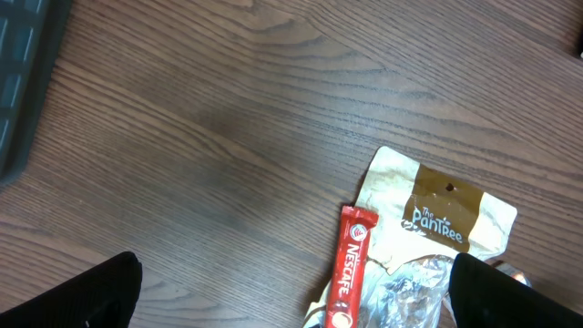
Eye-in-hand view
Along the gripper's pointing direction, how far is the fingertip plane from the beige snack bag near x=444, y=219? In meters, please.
Roughly 0.156 metres.
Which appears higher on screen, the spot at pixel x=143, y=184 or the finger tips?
In the picture, the spot at pixel x=143, y=184 appears higher than the finger tips.
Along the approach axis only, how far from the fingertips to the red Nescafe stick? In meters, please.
It's 0.154 metres.
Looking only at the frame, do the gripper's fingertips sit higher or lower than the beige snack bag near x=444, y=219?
In the frame, the gripper's fingertips appear lower than the beige snack bag near x=444, y=219.
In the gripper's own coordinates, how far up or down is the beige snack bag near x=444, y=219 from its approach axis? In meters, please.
Go 0.096 metres down.
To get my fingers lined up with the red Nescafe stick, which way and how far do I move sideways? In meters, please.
It's 0.062 metres to the right.
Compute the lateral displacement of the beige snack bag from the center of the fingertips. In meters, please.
It's 0.142 metres to the right.
